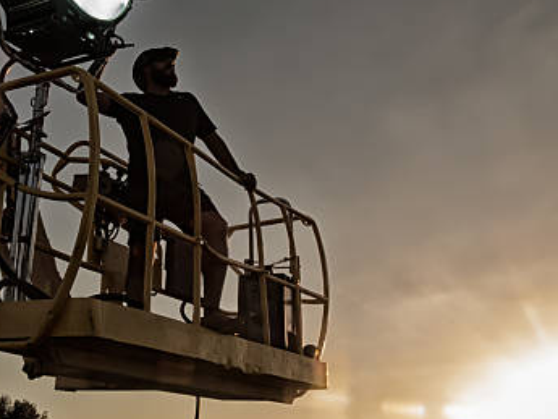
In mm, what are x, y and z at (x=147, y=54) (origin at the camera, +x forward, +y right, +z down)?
(6110, -939, -1112)

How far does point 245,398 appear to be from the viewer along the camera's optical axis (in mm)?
5982

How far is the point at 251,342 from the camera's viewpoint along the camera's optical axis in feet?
18.1

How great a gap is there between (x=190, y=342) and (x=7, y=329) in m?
1.05

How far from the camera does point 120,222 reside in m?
6.23

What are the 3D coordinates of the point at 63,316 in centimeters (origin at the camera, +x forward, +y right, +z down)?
(411, -105, 52)

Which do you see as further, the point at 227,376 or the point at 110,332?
the point at 227,376

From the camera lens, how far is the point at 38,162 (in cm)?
520

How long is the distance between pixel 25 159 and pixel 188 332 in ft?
4.93

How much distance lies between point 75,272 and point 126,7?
2.63 metres

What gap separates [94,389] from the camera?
5.70m

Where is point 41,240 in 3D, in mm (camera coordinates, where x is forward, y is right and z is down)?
(6144, -1730, 224)

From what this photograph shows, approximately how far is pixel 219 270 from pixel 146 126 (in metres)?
1.23

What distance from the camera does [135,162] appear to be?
18.8 feet

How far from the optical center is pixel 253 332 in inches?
224

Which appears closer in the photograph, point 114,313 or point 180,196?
point 114,313

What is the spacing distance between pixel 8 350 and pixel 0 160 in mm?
1758

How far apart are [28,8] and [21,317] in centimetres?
235

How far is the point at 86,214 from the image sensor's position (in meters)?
4.04

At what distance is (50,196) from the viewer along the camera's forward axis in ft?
14.1

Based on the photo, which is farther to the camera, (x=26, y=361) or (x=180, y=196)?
(x=180, y=196)
